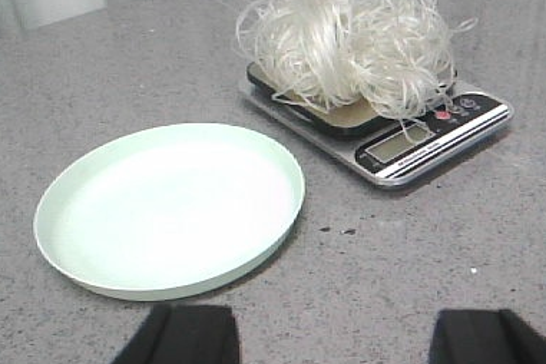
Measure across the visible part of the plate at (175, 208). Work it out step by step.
Real size ≈ 17.9 cm
Edge pixels: (37, 245), (303, 179)
Size in the image = √((303 - 37)² + (245 - 179)²) = 274 px
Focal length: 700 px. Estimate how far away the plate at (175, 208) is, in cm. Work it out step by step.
Depth = focal length · real size / size in the image = 700 · 17.9 / 274 = 45.7 cm
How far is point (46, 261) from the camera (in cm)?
47.1
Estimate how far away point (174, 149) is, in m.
0.555
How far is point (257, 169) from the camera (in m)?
0.530
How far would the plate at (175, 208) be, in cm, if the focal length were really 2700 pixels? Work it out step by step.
Depth = focal length · real size / size in the image = 2700 · 17.9 / 274 = 176.4 cm
